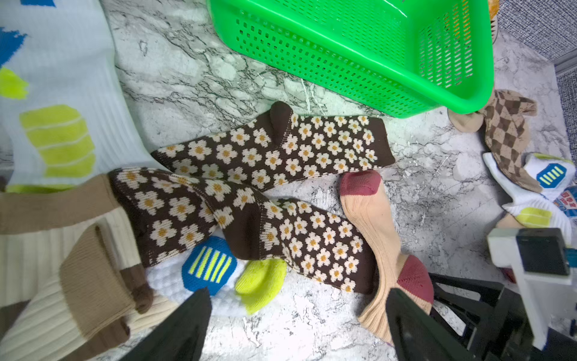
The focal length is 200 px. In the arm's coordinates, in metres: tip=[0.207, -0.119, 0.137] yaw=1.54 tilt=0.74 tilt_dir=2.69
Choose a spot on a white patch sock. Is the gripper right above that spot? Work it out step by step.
White patch sock: pixel (206, 265)
Going straight down, the gripper lands at: (256, 262)
Offset right in the image ≈ -0.043 m
Offset up in the image ≈ -0.001 m
Image right, in the arm's axes = (cos(yaw), sin(yaw)) = (cos(1.54), sin(1.54)) = (0.031, 1.000)
Image up, in the arm's axes = (-sin(yaw), cos(yaw)) = (-1.000, 0.031)
Move = offset right * image right + offset up * image up = -0.043 * (0.031, 1.000) + (-0.001) * (-1.000, 0.031) = (0.000, -0.043) m
New position = tip + move = (0.207, -0.119) + (0.000, -0.043) = (0.207, -0.162) m
Distance to move = sqrt(0.000^2 + (-0.043)^2) = 0.043 m
Lined up (within 0.02 m)? 0.043 >= 0.02, so no
